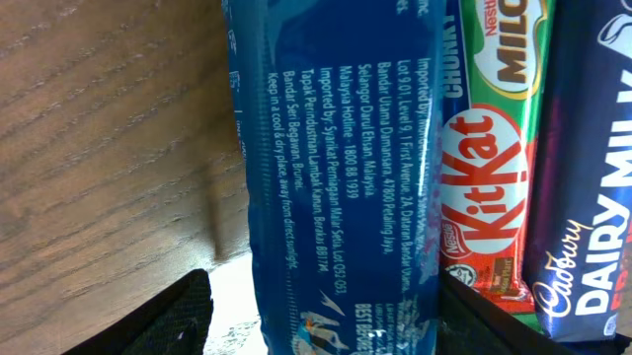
Tell the distance of the fingers tips to the blue packet located at (336, 148). In inches, please. Answer in a sentence.
=> Measured at the fingertips, my distance to the blue packet located at (336, 148) is 2.1 in.
Figure out the three-component gripper-frame offset to the red KitKat bar located at (484, 168). In inches, please. Answer in a sentence.
=> Expressed in the hand's own frame, the displacement to the red KitKat bar located at (484, 168) is 1.7 in to the right, 1.5 in up and 0.1 in forward.
What left-right and up-down translation of the end effector aligns it with the purple Cadbury Dairy Milk bar located at (592, 198), leaving depth alone? In inches, please. Answer in a sentence.
=> The end effector points straight at the purple Cadbury Dairy Milk bar located at (592, 198) after shifting 3.0 in to the right and 1.1 in up.
Give the along-axis distance from the fingertip plane to the purple Cadbury Dairy Milk bar located at (592, 198). In inches, please. Answer in a sentence.
=> In the gripper's forward direction, the gap from the tips to the purple Cadbury Dairy Milk bar located at (592, 198) measures 0.2 in.
